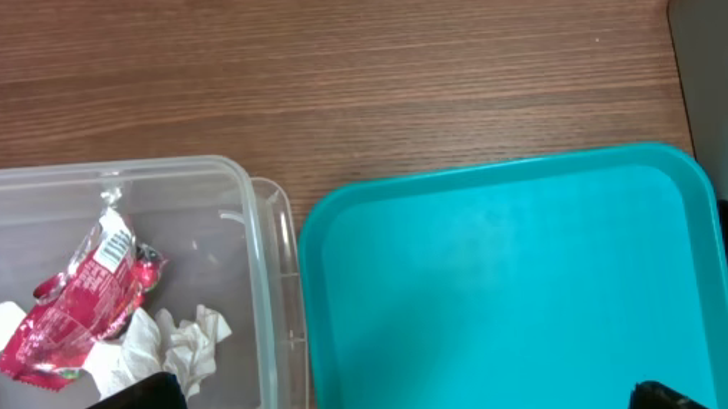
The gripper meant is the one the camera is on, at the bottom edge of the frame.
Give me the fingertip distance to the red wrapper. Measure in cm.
28.8 centimetres
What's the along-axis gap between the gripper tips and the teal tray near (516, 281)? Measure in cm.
22.2 centimetres
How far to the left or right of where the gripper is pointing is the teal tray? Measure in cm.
8.0 centimetres to the right
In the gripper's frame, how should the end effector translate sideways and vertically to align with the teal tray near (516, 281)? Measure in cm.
8.0 centimetres to the right, then 11.1 centimetres down
